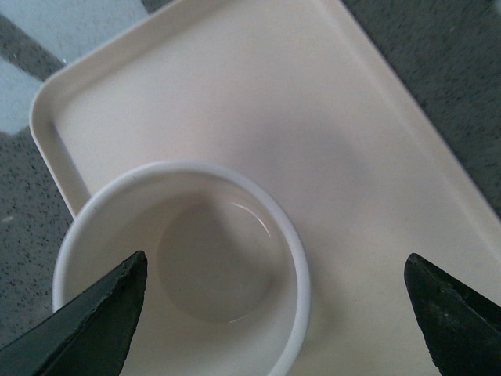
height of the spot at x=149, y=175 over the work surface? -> Around 3.4 inches.
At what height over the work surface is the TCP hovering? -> Around 3.6 inches.
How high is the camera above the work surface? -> Around 7.7 inches.
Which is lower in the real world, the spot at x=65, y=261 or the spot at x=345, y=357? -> The spot at x=345, y=357.
